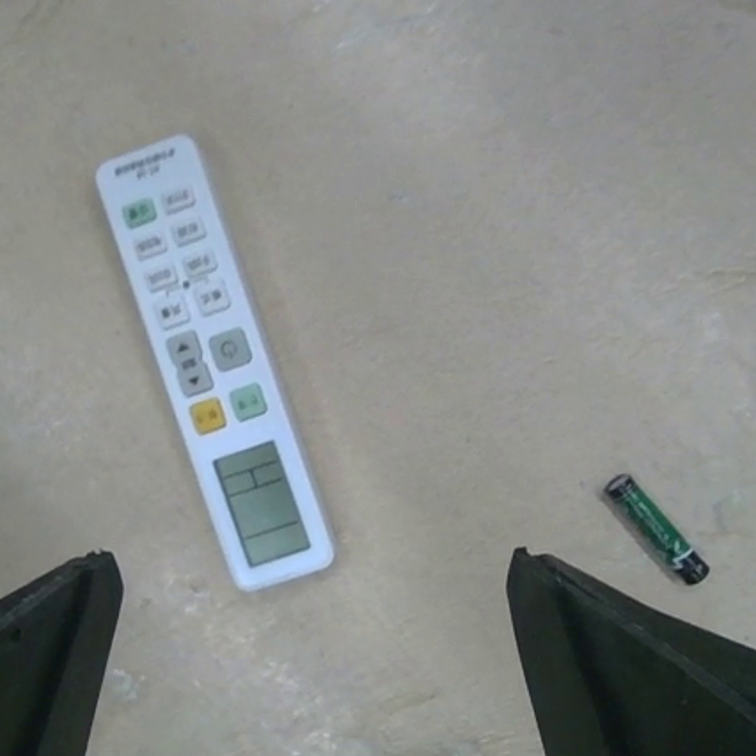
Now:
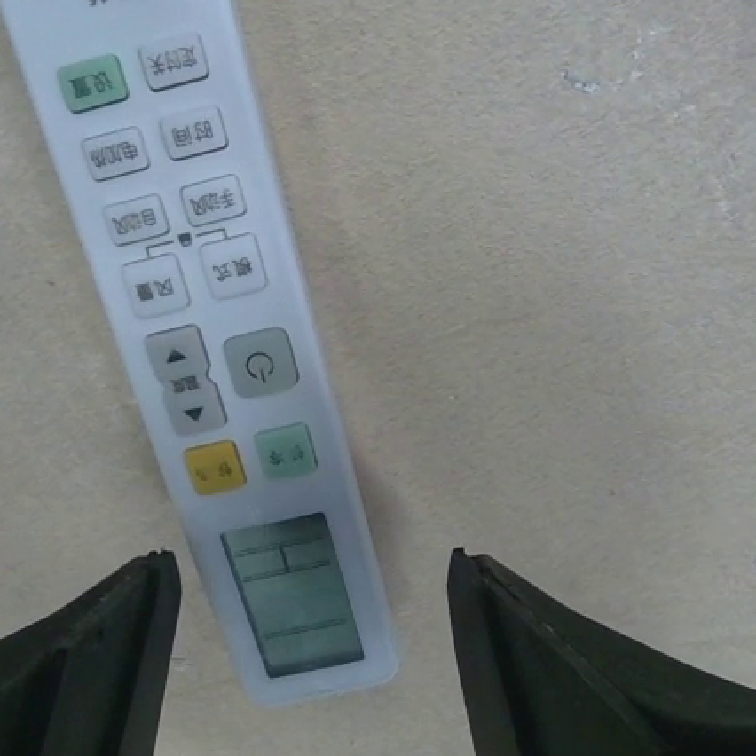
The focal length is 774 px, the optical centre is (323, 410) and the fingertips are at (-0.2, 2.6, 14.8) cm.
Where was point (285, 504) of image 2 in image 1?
[250, 437]
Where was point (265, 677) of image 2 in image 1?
[247, 566]
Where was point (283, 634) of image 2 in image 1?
[256, 534]
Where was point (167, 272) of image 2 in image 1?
[177, 301]
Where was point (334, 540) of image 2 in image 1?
[283, 461]
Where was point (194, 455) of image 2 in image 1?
[195, 408]
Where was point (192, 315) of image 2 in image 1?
[191, 324]
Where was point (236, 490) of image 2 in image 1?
[221, 430]
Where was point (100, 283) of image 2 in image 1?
[142, 311]
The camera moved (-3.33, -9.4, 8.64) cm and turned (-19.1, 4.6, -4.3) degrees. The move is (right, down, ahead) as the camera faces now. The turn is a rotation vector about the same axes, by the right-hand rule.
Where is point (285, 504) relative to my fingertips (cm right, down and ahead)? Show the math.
Match in image 1: (250, 437)
Lens distortion: small
Without the rotation = (250, 437) rotated by (19.1, -4.6, 4.3) degrees = (189, 162)
Parallax in y = 162 - 504 = -342 px
Pixels from centre = 162 - 410 = -248 px
Depth = (focal length × move down - pixels from centre × move ahead) / parallax = (774 × (-9.4) - (-248) × 8.64) / (-342) = (-7275.6 - (-2142.72)) / (-342) = -5132.88 / (-342) = 15.0 cm
Right of the camera = (x - centre x) × depth / focal length = (285 - 323) × 15.0 / 774 = -0.7 cm
Down from the camera = (y - centre y) × depth / focal length = (504 - 410) × 15.0 / 774 = 1.8 cm
Offset = (right, down, depth) - fingertips = (-0.7, 1.8, 15.0) - (-0.2, 2.6, 14.8) = (-0.5, -0.8, 0.2) cm
Between the fingers? maybe
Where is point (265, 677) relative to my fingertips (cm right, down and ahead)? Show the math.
Match in image 1: (247, 566)
Lens distortion: small
Without the rotation = (247, 566) rotated by (19.1, -4.6, 4.3) degrees = (182, 297)
Parallax in y = 297 - 677 = -380 px
Pixels from centre = 297 - 410 = -113 px
Depth = (focal length × move down - pixels from centre × move ahead) / parallax = (774 × (-9.4) - (-113) × 8.64) / (-380) = (-7275.6 - (-976.32)) / (-380) = -6299.28 / (-380) = 16.6 cm
Right of the camera = (x - centre x) × depth / focal length = (265 - 323) × 16.6 / 774 = -1.2 cm
Down from the camera = (y - centre y) × depth / focal length = (677 - 410) × 16.6 / 774 = 5.7 cm
Offset = (right, down, depth) - fingertips = (-1.2, 5.7, 16.6) - (-0.2, 2.6, 14.8) = (-1.0, 3.1, 1.8) cm
Between the fingers? no
